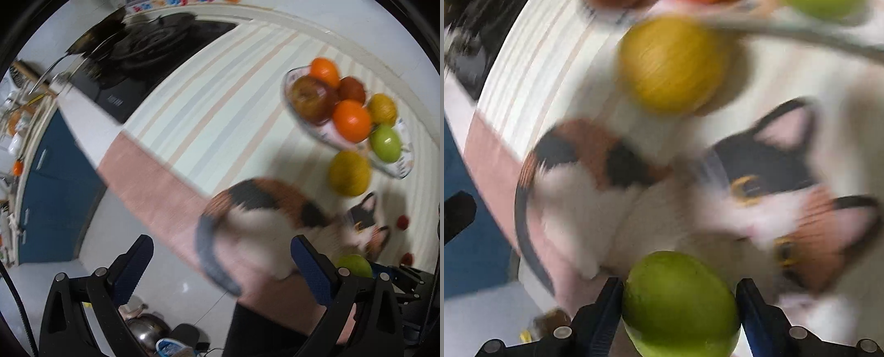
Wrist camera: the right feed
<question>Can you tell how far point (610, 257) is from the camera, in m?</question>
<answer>0.181 metres</answer>
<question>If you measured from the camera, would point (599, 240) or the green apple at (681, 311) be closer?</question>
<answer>the green apple at (681, 311)</answer>
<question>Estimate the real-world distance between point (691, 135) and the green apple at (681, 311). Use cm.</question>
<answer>10.7 centimetres</answer>
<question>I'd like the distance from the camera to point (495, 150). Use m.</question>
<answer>0.280 metres</answer>
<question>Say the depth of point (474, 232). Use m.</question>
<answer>1.097 metres</answer>
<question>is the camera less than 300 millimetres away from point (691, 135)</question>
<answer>yes</answer>
